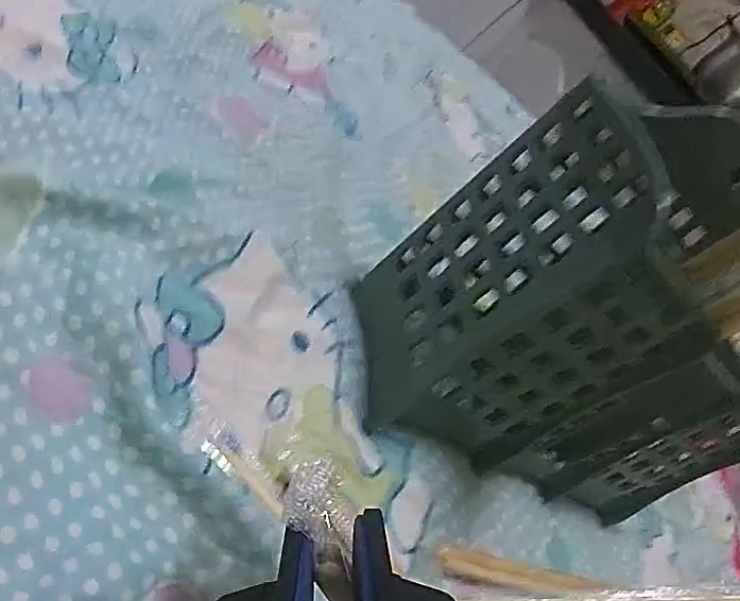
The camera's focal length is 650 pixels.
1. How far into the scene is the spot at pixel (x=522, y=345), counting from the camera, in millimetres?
199 mm
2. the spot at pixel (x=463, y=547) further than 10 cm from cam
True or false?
true
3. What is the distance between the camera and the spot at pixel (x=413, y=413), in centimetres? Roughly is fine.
22 cm
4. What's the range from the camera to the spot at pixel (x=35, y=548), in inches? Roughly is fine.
4 in
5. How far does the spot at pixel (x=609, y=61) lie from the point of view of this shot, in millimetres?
1070 mm
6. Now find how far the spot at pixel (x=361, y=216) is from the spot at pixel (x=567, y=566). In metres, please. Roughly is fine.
0.18 m
